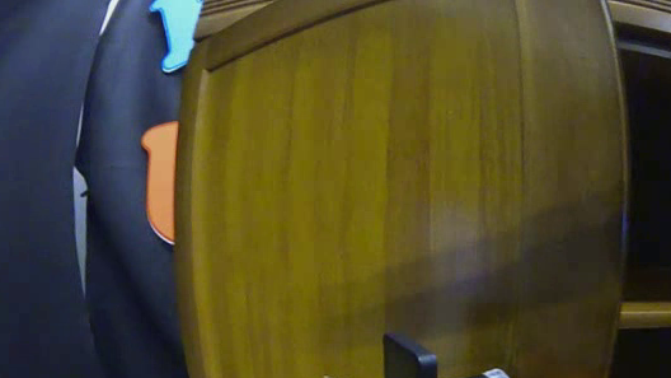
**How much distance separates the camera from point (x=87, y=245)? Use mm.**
814 millimeters.

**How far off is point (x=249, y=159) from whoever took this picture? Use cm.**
23.0 centimeters.

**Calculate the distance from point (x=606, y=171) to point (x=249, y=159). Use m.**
0.181 meters.

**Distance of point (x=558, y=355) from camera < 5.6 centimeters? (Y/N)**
N.

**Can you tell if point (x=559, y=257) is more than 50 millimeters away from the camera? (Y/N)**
Y.

